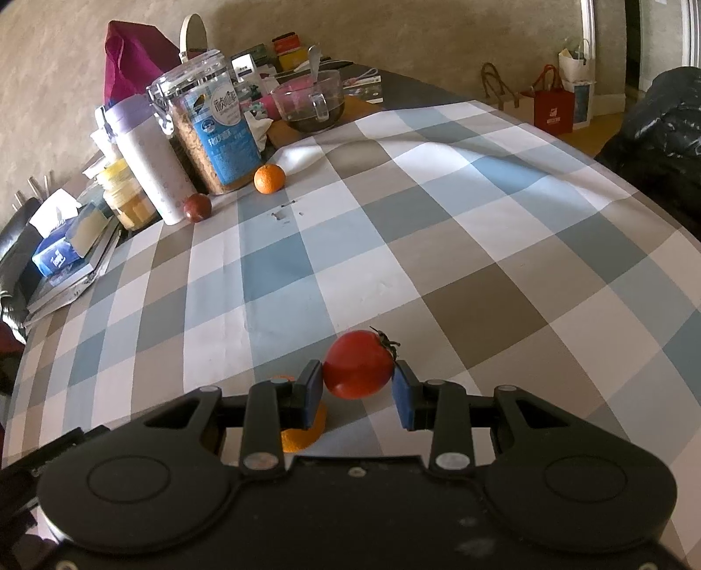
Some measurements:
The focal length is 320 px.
Question: Looking at this photo, what's the depth of the spot at (454,304) in meters?
Answer: The camera is 0.211 metres from the spot at (454,304).

Question: Would you say the spot at (593,105) sits under 2.8 metres away from the camera? Answer yes or no.
Answer: Yes

Question: Guess how far the spot at (262,401) is from the lens. [meters]
Answer: I'd estimate 0.078 metres.

